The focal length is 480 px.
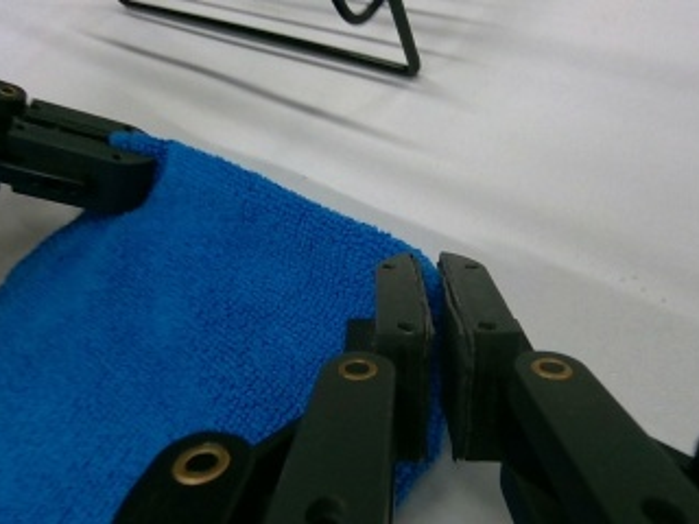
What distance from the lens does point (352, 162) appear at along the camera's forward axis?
160 millimetres

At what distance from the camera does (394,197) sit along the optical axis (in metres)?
0.147

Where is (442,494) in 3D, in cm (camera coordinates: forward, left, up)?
(9.5, -1.9, -4.7)

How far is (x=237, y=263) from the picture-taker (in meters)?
0.128

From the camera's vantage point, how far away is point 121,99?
22.9 cm

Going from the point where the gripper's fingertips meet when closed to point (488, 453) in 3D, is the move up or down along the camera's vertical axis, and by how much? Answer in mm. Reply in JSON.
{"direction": "down", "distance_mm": 25}

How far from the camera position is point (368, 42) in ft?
0.613

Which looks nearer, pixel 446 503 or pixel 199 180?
pixel 446 503

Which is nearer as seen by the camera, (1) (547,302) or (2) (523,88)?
(1) (547,302)

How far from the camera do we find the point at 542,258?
0.121 meters

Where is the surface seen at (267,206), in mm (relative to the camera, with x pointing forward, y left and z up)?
(131, 22, 15)

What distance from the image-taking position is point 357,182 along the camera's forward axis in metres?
0.155

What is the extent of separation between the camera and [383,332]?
73 millimetres

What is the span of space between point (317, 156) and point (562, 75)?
8.5 cm

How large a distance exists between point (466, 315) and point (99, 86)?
23.7 centimetres

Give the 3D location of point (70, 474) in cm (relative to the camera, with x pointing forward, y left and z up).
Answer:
(10.7, 6.0, -4.6)

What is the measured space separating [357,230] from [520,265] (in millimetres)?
45

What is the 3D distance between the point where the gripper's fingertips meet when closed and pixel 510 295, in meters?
0.026

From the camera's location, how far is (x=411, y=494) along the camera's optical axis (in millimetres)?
95

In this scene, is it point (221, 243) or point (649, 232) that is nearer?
point (649, 232)

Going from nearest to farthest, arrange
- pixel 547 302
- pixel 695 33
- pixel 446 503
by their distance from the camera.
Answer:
pixel 446 503 < pixel 547 302 < pixel 695 33

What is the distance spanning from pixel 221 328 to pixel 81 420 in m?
0.039

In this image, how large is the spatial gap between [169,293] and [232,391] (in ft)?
0.144

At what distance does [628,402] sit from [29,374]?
6.07 inches

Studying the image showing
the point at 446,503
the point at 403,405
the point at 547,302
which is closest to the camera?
the point at 403,405

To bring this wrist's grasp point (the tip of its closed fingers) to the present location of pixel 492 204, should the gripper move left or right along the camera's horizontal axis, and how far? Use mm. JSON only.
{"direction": "right", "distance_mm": 24}

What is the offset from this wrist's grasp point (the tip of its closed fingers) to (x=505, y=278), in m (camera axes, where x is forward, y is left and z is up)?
(0.011, -0.024, 0.002)
